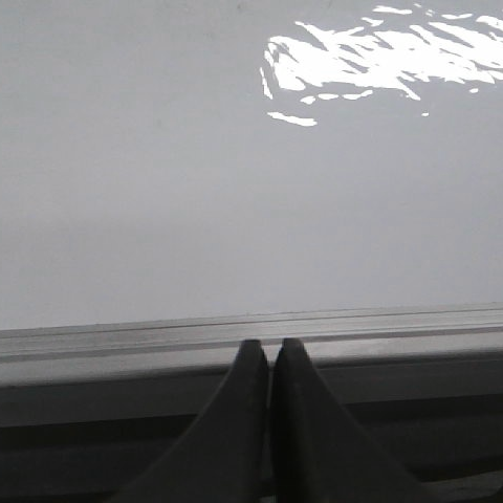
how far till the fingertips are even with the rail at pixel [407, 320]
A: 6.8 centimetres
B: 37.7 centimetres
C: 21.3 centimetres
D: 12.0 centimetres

A

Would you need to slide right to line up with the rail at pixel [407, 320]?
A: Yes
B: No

A

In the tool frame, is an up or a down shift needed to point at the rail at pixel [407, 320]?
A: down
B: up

A

